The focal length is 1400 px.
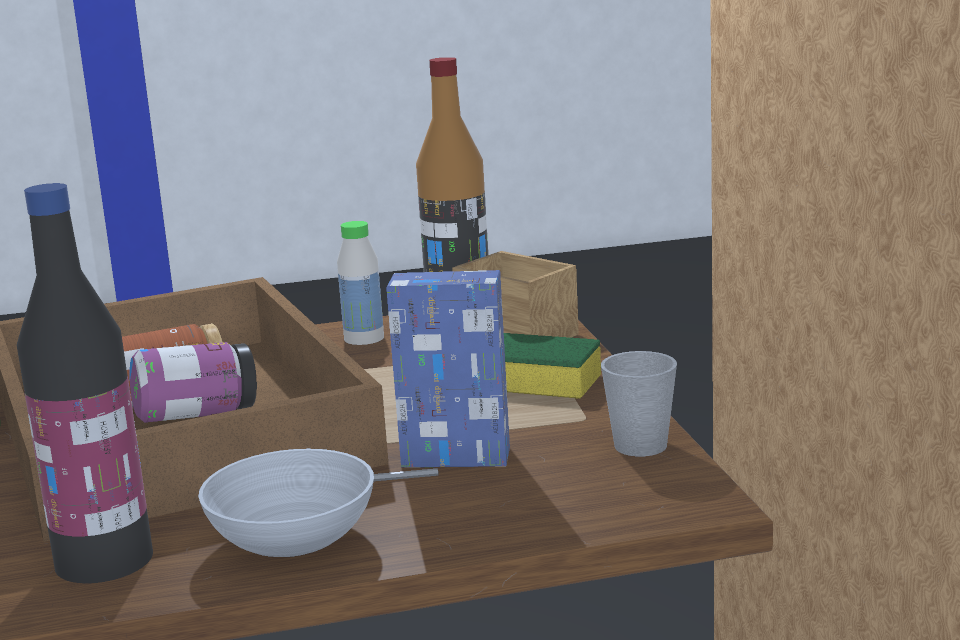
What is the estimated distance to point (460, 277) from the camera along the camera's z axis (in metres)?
1.205

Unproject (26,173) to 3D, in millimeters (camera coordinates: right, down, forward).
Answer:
(-1312, -424, 4057)

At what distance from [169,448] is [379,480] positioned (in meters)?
0.182

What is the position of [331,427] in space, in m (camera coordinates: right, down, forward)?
(-0.129, 0.094, 1.222)

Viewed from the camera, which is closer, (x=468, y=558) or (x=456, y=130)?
(x=468, y=558)

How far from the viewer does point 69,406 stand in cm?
102.8

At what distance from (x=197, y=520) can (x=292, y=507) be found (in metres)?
0.081

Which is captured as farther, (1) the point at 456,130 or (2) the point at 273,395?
(1) the point at 456,130

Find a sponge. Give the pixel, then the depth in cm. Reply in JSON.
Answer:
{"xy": [551, 364], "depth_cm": 137.3}

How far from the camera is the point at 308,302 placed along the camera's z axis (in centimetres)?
410.4

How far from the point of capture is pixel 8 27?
3929mm

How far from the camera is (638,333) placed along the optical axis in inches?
144.61

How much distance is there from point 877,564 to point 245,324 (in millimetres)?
724

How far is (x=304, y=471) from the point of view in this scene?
3.846 ft

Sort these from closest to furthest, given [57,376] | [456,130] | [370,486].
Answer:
[57,376] < [370,486] < [456,130]

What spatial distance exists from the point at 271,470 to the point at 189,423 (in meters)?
0.079

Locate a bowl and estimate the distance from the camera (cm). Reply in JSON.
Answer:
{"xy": [287, 497], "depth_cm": 116.6}

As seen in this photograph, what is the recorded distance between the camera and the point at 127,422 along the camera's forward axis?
106.3 cm

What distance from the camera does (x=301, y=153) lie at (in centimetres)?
420.0
